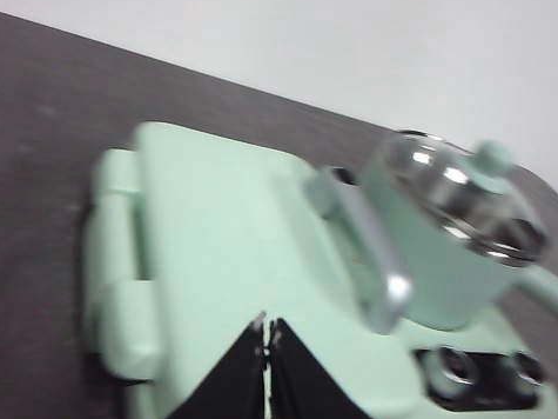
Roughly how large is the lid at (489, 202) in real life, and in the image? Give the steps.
Physical size ≈ 14.7 cm
Opposite edges: (414, 131), (541, 251)
Size in the image = √((541 - 414)² + (251 - 131)²) = 175 px
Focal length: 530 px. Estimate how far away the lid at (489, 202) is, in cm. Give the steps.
Distance = focal length × physical size / size in the image = 530 × 14.7 / 175 = 44.5 cm
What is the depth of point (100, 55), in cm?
65.7
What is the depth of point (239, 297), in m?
0.31
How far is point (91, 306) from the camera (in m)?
0.33
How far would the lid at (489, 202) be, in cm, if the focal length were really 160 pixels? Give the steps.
Distance = focal length × physical size / size in the image = 160 × 14.7 / 175 = 13.4 cm
